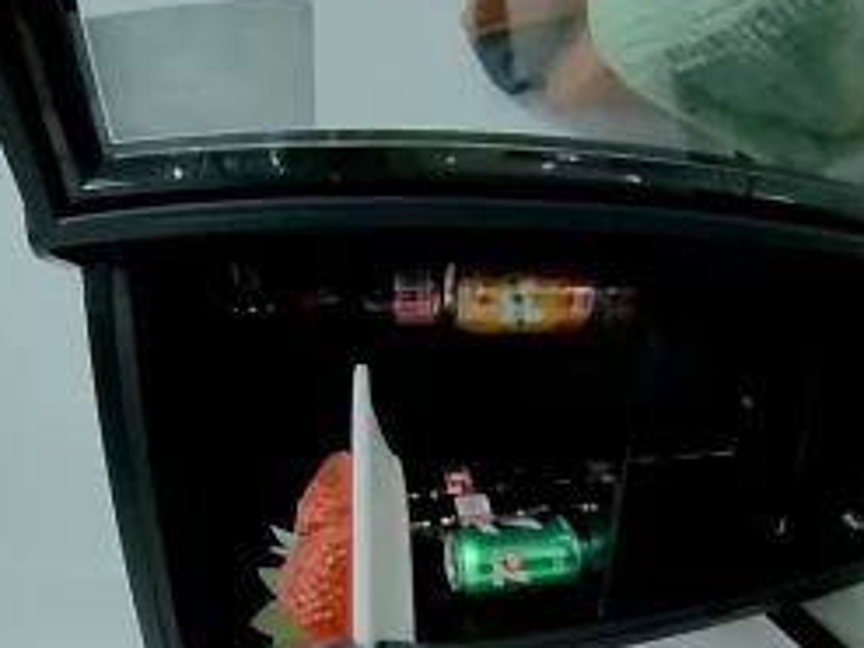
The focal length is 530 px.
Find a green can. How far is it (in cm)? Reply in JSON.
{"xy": [519, 555], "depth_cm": 44.6}
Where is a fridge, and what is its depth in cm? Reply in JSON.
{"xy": [704, 211], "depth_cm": 28.6}
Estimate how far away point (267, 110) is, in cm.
24.6
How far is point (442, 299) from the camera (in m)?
0.464
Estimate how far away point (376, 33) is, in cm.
22.7
